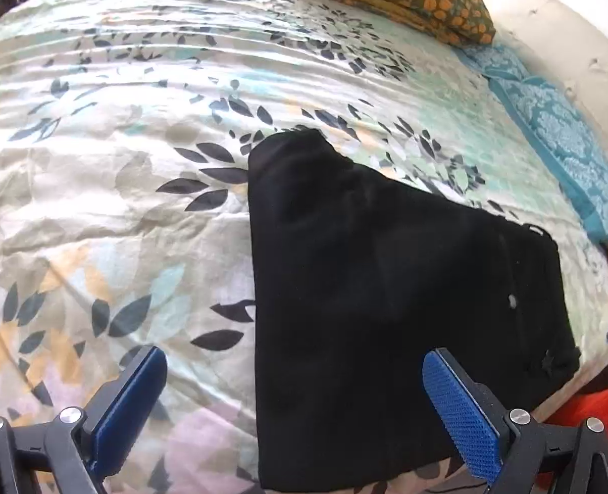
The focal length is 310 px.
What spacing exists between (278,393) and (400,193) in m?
0.179

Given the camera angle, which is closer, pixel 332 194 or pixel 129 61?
pixel 332 194

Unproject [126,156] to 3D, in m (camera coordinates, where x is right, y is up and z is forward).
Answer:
(-0.150, 0.079, 0.227)

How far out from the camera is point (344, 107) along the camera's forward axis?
386 millimetres

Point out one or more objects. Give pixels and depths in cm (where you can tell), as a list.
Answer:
- black pants (378, 310)
- leaf-print bedspread (70, 209): 18.6 cm
- white padded headboard (600, 93)

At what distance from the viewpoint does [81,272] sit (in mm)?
165

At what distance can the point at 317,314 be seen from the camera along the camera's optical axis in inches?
7.07

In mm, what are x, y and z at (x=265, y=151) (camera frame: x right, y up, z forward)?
(-30, 76, 239)

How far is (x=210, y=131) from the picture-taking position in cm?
27.4

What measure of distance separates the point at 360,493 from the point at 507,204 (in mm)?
456

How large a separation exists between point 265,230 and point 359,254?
0.210 feet

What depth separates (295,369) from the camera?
0.163 m

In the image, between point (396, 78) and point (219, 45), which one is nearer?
point (219, 45)

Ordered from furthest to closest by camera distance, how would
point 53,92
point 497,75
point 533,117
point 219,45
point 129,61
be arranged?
point 497,75 → point 533,117 → point 219,45 → point 129,61 → point 53,92

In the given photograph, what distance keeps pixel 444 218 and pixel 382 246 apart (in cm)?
7.1

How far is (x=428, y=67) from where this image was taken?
68.6 cm

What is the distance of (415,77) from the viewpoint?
60.4 cm

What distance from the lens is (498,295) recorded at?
0.221 m
